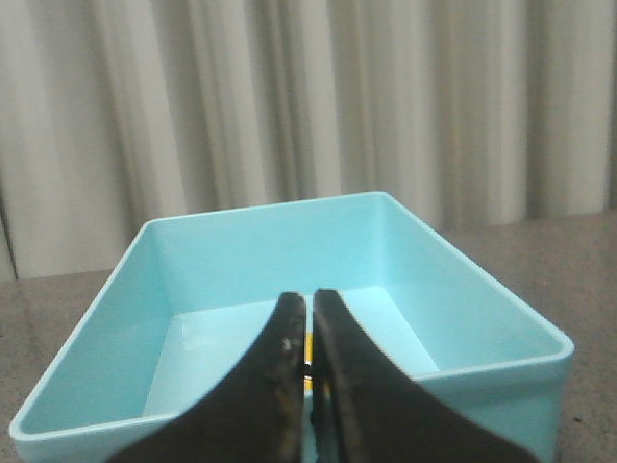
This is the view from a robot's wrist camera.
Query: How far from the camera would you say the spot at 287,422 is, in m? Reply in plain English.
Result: Approximately 0.063 m.
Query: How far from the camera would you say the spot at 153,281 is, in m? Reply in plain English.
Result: The camera is 0.465 m from the spot at 153,281.
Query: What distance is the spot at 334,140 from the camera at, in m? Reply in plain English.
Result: Approximately 0.670 m.
